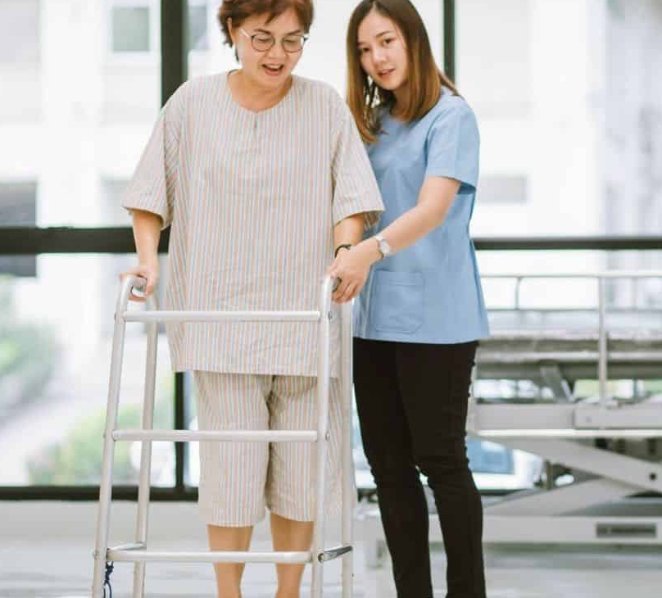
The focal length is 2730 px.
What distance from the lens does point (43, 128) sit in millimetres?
9800

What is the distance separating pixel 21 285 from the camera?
9.76 m

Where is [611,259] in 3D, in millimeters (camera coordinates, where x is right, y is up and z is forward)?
(958, 136, 9344)

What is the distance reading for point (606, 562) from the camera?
8.24 metres

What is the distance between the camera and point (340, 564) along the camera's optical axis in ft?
26.9

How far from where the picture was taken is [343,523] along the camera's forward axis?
18.1 ft

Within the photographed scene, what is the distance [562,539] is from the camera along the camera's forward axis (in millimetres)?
7745

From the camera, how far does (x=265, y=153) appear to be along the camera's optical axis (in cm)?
543

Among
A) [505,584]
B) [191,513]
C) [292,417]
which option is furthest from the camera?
[191,513]

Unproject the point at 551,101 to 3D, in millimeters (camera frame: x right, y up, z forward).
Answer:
(760, 681, 9415)

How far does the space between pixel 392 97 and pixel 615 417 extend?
205 cm

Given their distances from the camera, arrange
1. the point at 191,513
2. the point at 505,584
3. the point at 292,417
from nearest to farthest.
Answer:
the point at 292,417 < the point at 505,584 < the point at 191,513

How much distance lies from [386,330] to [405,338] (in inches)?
2.2

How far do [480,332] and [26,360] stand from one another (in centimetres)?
430

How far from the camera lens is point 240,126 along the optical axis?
546cm

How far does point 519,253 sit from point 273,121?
3.88 metres

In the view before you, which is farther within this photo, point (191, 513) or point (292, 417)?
point (191, 513)

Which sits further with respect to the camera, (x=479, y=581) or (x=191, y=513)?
(x=191, y=513)

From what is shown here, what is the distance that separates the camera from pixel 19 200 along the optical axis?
385 inches

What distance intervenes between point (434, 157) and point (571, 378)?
101 inches

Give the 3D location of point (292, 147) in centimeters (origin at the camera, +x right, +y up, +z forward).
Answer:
(-8, 30, 545)

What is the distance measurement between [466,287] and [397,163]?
0.30 meters
